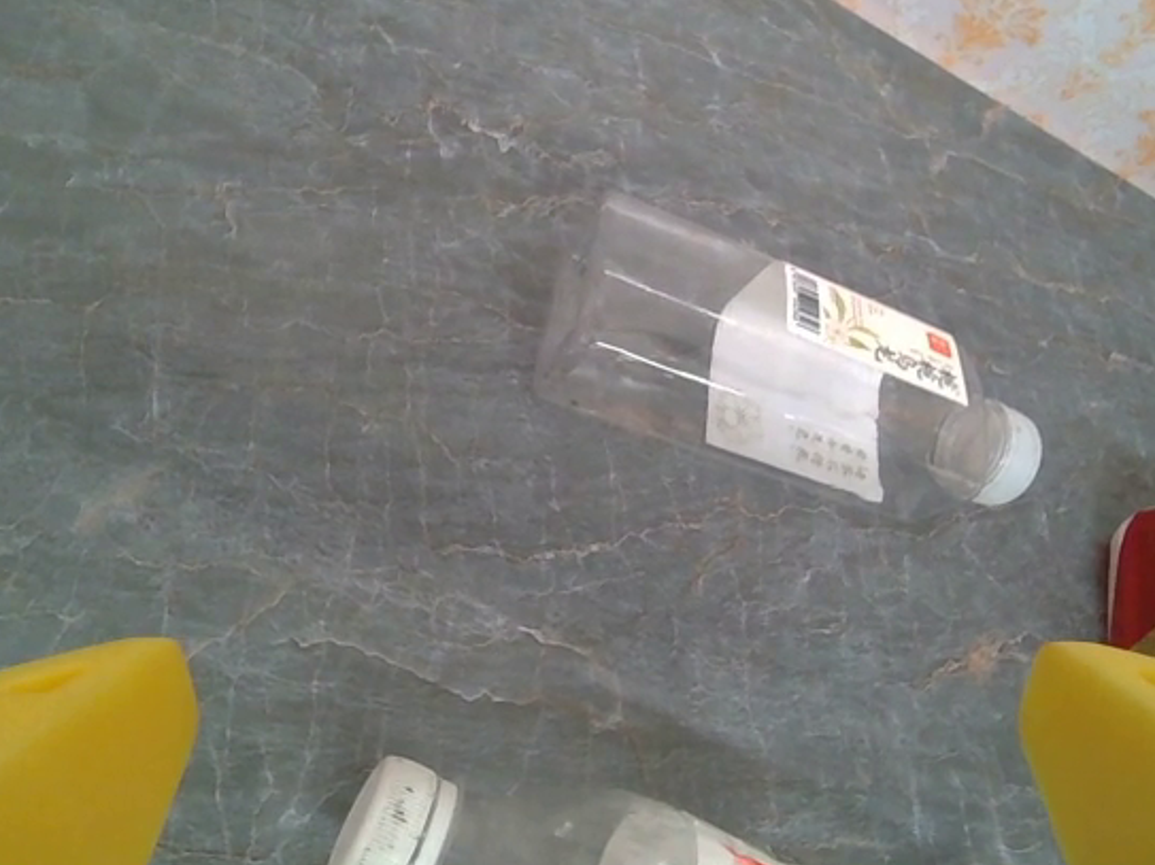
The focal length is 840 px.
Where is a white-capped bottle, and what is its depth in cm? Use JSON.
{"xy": [694, 338], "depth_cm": 26.8}
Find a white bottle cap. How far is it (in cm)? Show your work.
Position in the image: (1019, 460)
Opposite edges: (1000, 505), (1023, 414)
Size in the image = sqrt((1023 - 1000)^2 + (505 - 414)^2) = 94 px
True size: about 3.6 cm
Distance = focal length * true size / size in the image = 840 * 3.6 / 94 = 32.2 cm
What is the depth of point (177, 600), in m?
0.222
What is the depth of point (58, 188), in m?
0.256
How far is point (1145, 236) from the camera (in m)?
0.503
